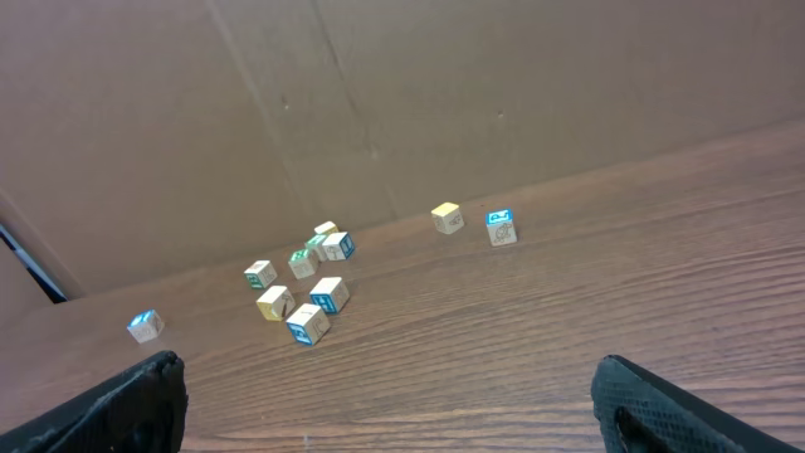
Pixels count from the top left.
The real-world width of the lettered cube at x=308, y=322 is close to 4.2 cm.
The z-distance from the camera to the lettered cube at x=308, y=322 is 43.1 cm.
